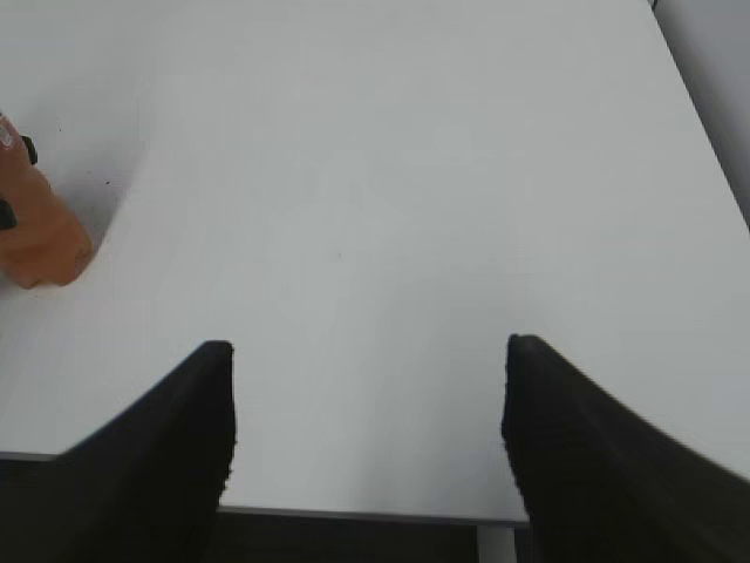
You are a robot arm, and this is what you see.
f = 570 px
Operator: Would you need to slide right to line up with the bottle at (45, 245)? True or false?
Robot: false
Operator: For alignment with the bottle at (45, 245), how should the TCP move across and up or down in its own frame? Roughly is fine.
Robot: left: 21 cm, down: 8 cm
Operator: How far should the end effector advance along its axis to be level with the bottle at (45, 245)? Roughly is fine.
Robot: 26 cm
